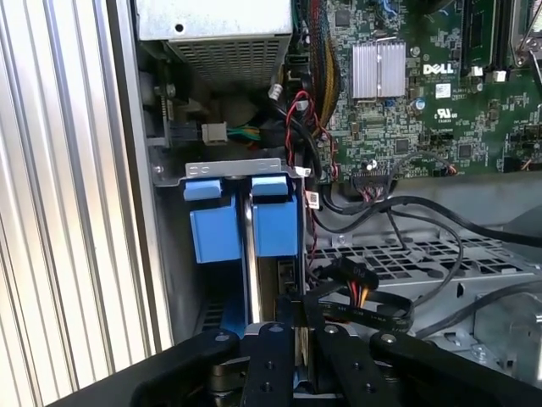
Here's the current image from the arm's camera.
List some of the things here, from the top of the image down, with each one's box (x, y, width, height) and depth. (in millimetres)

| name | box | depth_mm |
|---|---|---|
| corrugated metal panel | [0, 0, 170, 407] | 333 |
| green circuit board | [328, 0, 214, 181] | 294 |
| silver heatsink | [136, 0, 156, 91] | 145 |
| silver heatsink | [351, 42, 55, 57] | 275 |
| white plastic connector | [470, 66, 14, 11] | 264 |
| white plastic connector | [492, 71, 15, 12] | 267 |
| white plastic connector | [268, 83, 15, 18] | 266 |
| black cable | [270, 103, 53, 76] | 218 |
| white plastic connector | [202, 122, 26, 23] | 204 |
| black cable | [384, 150, 67, 47] | 294 |
| black cable | [321, 186, 49, 29] | 299 |
| black cable | [387, 209, 77, 98] | 232 |
| black cable | [416, 279, 126, 60] | 226 |

